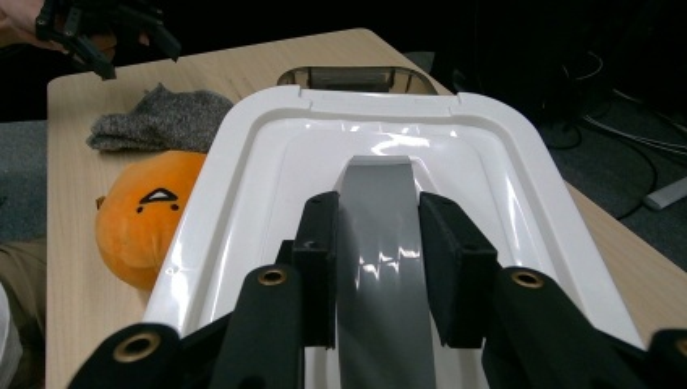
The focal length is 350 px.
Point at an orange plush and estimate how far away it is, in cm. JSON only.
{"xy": [141, 206], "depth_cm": 27.6}
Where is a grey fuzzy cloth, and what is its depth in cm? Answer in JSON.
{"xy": [172, 122], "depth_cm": 44.6}
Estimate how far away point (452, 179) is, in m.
0.179
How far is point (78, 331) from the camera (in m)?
0.304
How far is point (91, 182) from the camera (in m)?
0.422
